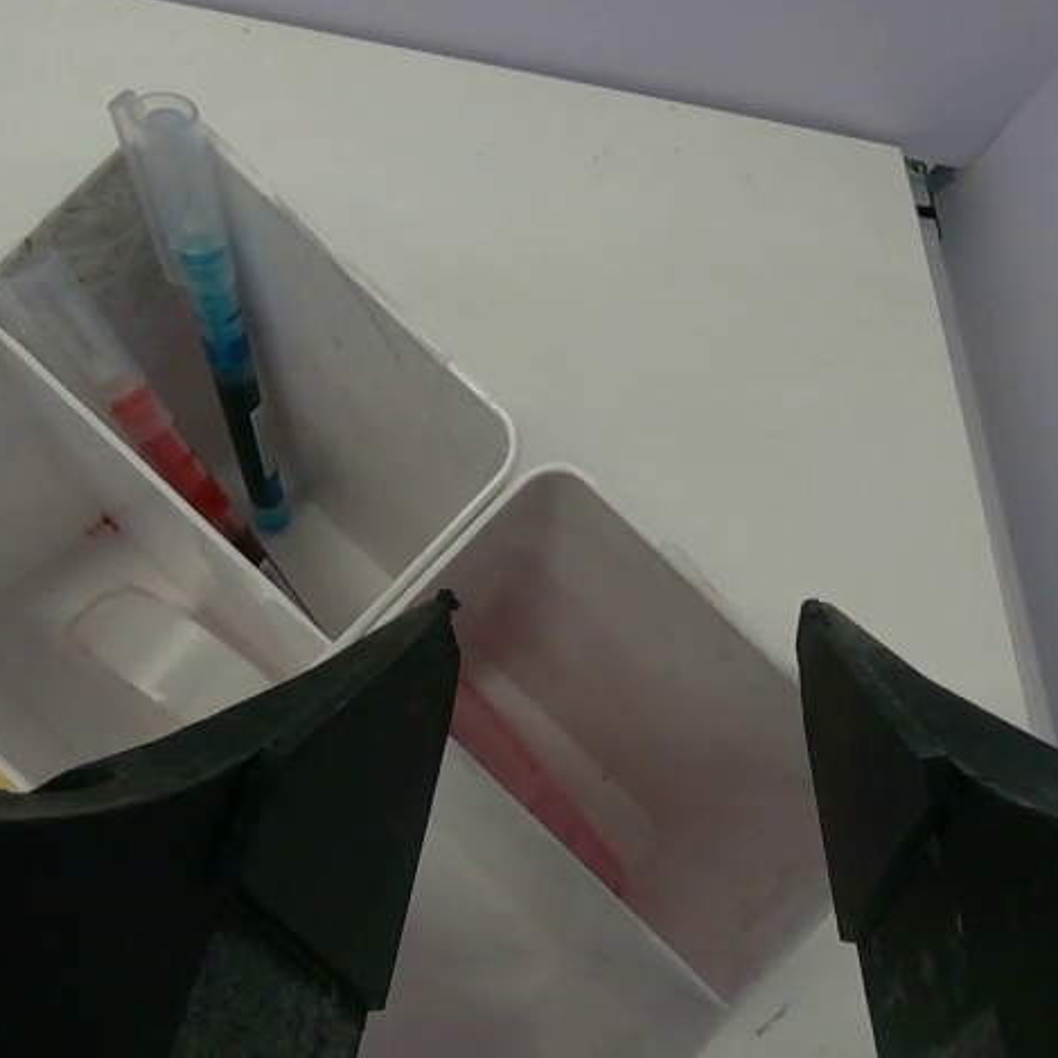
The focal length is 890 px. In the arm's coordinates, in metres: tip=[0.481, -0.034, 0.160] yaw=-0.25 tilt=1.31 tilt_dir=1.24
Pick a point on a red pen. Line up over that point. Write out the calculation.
Red pen: at (156, 441)
Going straight down, the gripper lands at: (503, 748)
Gap right in the image ~ -0.090 m
Gap up in the image ~ 0.044 m
Image right, in the arm's axes = (cos(yaw), sin(yaw)) = (cos(-0.25), sin(-0.25)) = (0.969, -0.247)
Image up, in the arm's axes = (-sin(yaw), cos(yaw)) = (0.247, 0.969)
Move = gap right * image right + gap up * image up = -0.090 * (0.969, -0.247) + 0.044 * (0.247, 0.969) = (-0.076, 0.065) m
New position = tip + move = (0.481, -0.034) + (-0.076, 0.065) = (0.405, 0.031) m
Length of the move = sqrt((-0.076)**2 + 0.065**2) = 0.100 m
Already lined up (within 0.02 m)? 0.100 >= 0.02, so no
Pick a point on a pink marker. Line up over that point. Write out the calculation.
Pink marker: at (538, 770)
Going straight down, the gripper lands at: (503, 748)
Gap right in the image ~ 0.011 m
Gap up in the image ~ -0.006 m
Image right, in the arm's axes = (cos(yaw), sin(yaw)) = (cos(-0.25), sin(-0.25)) = (0.969, -0.247)
Image up, in the arm's axes = (-sin(yaw), cos(yaw)) = (0.247, 0.969)
Move = gap right * image right + gap up * image up = 0.011 * (0.969, -0.247) + (-0.006) * (0.247, 0.969) = (0.009, -0.009) m
New position = tip + move = (0.481, -0.034) + (0.009, -0.009) = (0.490, -0.043) m
Length of the move = sqrt(0.009**2 + (-0.009)**2) = 0.013 m
Already lined up (within 0.02 m)? 0.013 < 0.02, so yes
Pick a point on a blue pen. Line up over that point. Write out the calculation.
Blue pen: at (226, 334)
Going straight down, the gripper lands at: (503, 748)
Gap right in the image ~ -0.081 m
Gap up in the image ~ 0.072 m
Image right, in the arm's axes = (cos(yaw), sin(yaw)) = (cos(-0.25), sin(-0.25)) = (0.969, -0.247)
Image up, in the arm's axes = (-sin(yaw), cos(yaw)) = (0.247, 0.969)
Move = gap right * image right + gap up * image up = -0.081 * (0.969, -0.247) + 0.072 * (0.247, 0.969) = (-0.061, 0.090) m
New position = tip + move = (0.481, -0.034) + (-0.061, 0.090) = (0.420, 0.056) m
Length of the move = sqrt((-0.061)**2 + 0.090**2) = 0.109 m
Already lined up (within 0.02 m)? 0.109 >= 0.02, so no
